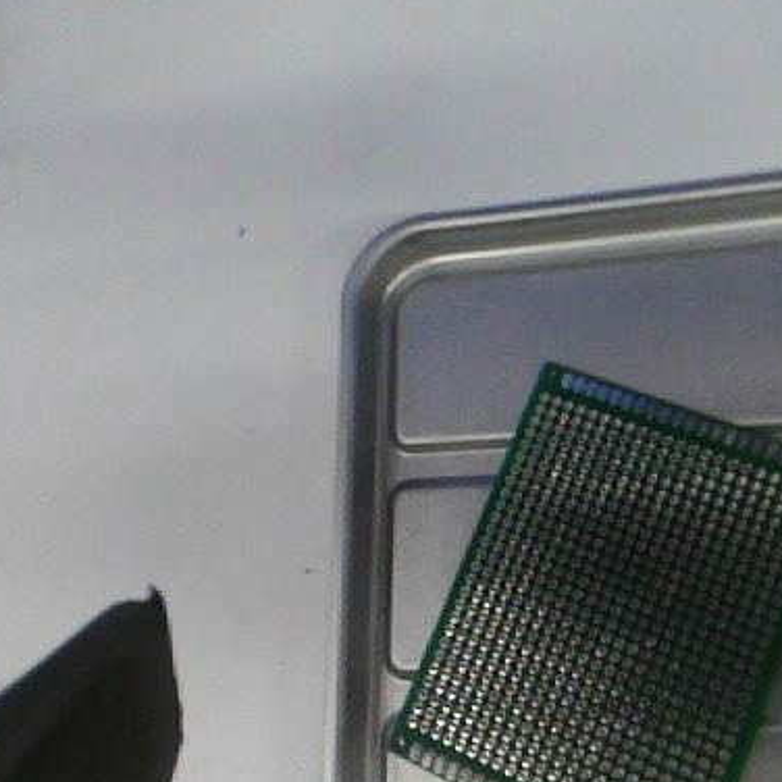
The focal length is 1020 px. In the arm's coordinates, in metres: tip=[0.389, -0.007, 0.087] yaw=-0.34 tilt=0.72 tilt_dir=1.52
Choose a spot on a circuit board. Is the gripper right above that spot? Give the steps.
Circuit board: at (622, 627)
Spot straight below the gripper: (594, 687)
Gap right in the image ≈ 0.006 m
Gap up in the image ≈ 0.011 m
Image right, in the arm's axes = (cos(yaw), sin(yaw)) = (cos(-0.34), sin(-0.34)) = (0.943, -0.333)
Image up, in the arm's axes = (-sin(yaw), cos(yaw)) = (0.333, 0.943)
Move = gap right * image right + gap up * image up = 0.006 * (0.943, -0.333) + 0.011 * (0.333, 0.943) = (0.009, 0.008) m
Target = tip + move = (0.389, -0.007) + (0.009, 0.008) = (0.398, 0.001) m
Distance to move = sqrt(0.009^2 + 0.008^2) = 0.012 m
Lined up (within 0.02 m)? 0.012 < 0.02, so yes
